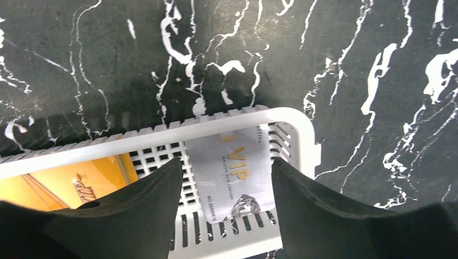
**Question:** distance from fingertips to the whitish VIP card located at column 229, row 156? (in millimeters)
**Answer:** 10 mm in a straight line.

